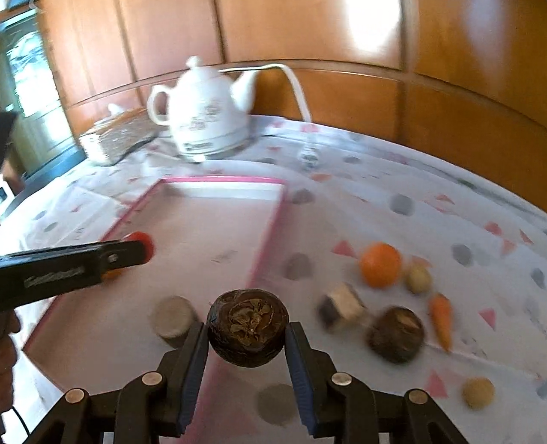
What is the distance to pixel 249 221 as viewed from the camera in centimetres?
30.2

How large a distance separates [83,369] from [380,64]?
1.877 ft

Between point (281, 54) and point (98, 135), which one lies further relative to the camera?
point (98, 135)

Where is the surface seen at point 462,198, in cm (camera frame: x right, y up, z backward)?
(29.9, 4.8, -33.8)

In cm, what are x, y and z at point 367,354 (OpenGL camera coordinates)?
(7.6, -9.9, -17.7)

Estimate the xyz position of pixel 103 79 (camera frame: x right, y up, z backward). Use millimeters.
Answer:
(-619, 581, -749)

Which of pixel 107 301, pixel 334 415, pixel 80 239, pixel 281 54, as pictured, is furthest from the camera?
pixel 281 54

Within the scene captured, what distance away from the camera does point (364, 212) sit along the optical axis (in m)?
0.306

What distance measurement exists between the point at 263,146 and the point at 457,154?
0.360m

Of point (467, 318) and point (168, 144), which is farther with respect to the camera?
point (168, 144)

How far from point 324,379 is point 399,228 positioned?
0.256m

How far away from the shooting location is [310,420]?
0.062 m

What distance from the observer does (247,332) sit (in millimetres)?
110

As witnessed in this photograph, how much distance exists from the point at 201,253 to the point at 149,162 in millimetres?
316

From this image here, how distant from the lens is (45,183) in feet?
1.942

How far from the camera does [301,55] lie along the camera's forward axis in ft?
1.408

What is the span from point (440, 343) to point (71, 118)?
1.710 metres

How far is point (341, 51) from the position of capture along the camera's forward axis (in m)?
0.388

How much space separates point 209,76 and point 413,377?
500 millimetres

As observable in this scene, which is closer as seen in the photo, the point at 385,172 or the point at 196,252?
the point at 196,252

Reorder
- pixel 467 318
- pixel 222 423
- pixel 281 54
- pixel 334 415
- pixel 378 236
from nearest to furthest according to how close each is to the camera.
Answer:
pixel 334 415 < pixel 222 423 < pixel 467 318 < pixel 378 236 < pixel 281 54

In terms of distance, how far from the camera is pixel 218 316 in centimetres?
11.4

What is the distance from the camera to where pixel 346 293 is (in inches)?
7.45
